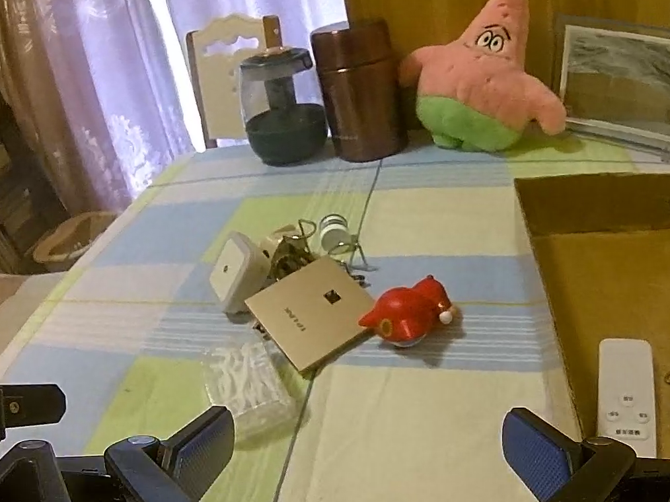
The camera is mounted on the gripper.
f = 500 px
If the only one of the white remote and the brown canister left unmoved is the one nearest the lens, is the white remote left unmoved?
yes
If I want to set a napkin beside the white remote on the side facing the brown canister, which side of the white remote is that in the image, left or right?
left
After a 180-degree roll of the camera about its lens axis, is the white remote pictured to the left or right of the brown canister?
left
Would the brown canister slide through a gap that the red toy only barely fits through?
no
